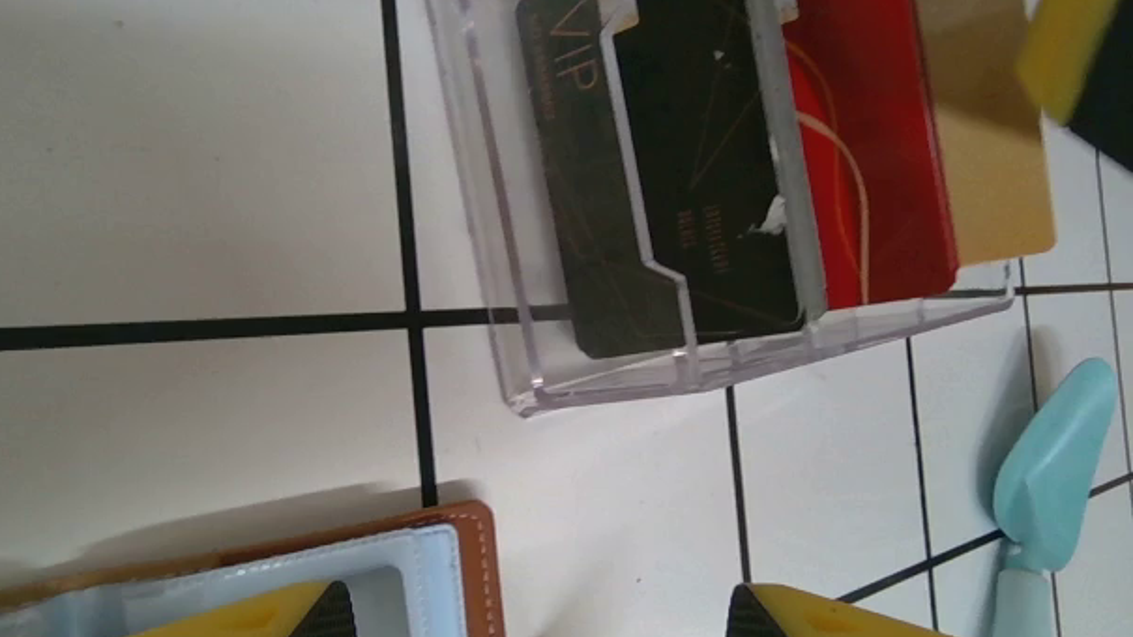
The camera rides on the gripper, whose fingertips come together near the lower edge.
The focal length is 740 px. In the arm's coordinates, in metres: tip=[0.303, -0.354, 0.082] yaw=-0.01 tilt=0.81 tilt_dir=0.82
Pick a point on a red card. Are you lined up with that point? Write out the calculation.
Red card: pixel (853, 34)
Where the gripper would land if it went straight down: (341, 545)
Error right in the image ≈ 0.094 m
Error up in the image ≈ 0.113 m
Image right, in the arm's axes = (cos(yaw), sin(yaw)) = (cos(-0.01), sin(-0.01)) = (1.000, -0.010)
Image up, in the arm's axes = (-sin(yaw), cos(yaw)) = (0.010, 1.000)
Move = error right * image right + error up * image up = 0.094 * (1.000, -0.010) + 0.113 * (0.010, 1.000) = (0.095, 0.112) m
Target = tip + move = (0.303, -0.354) + (0.095, 0.112) = (0.398, -0.242) m
Length of the move = sqrt(0.095^2 + 0.112^2) = 0.147 m
Lined up (within 0.02 m)? 0.147 >= 0.02, so no
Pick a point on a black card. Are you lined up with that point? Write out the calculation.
Black card: pixel (686, 60)
Where the gripper would land if it went straight down: (341, 545)
Error right in the image ≈ 0.053 m
Error up in the image ≈ 0.100 m
Image right, in the arm's axes = (cos(yaw), sin(yaw)) = (cos(-0.01), sin(-0.01)) = (1.000, -0.010)
Image up, in the arm's axes = (-sin(yaw), cos(yaw)) = (0.010, 1.000)
Move = error right * image right + error up * image up = 0.053 * (1.000, -0.010) + 0.100 * (0.010, 1.000) = (0.054, 0.099) m
Target = tip + move = (0.303, -0.354) + (0.054, 0.099) = (0.357, -0.255) m
Length of the move = sqrt(0.054^2 + 0.099^2) = 0.113 m
Lined up (within 0.02 m)? 0.113 >= 0.02, so no
